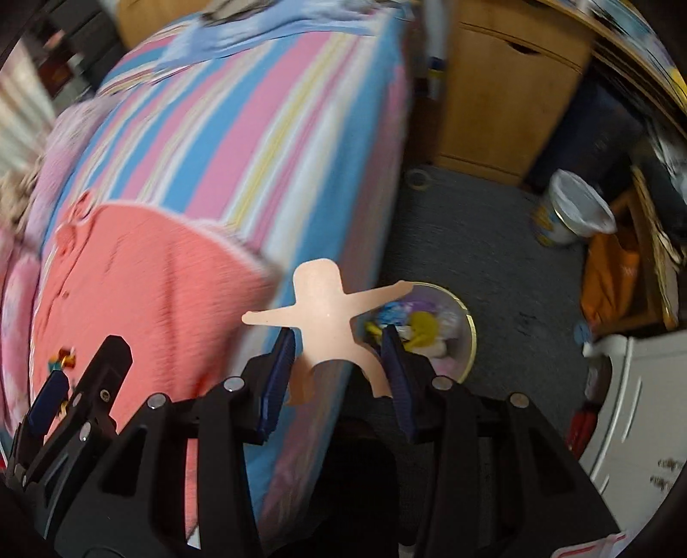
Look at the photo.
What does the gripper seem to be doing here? It seems to be holding a flat, beige, person-shaped piece above the floor beside the bed, perhaps to put it somewhere.
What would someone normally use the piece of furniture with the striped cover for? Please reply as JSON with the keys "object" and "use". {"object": "bed", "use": "sleeping or resting"}
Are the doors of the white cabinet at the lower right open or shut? Shut
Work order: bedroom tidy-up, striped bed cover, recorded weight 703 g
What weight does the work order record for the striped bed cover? 703 g
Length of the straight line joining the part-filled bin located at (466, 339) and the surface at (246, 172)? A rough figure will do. roughly 49 centimeters
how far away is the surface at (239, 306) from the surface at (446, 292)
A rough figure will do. roughly 42 centimeters
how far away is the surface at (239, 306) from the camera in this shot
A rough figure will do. roughly 22 centimeters
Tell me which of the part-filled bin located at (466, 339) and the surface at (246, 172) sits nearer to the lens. the surface at (246, 172)
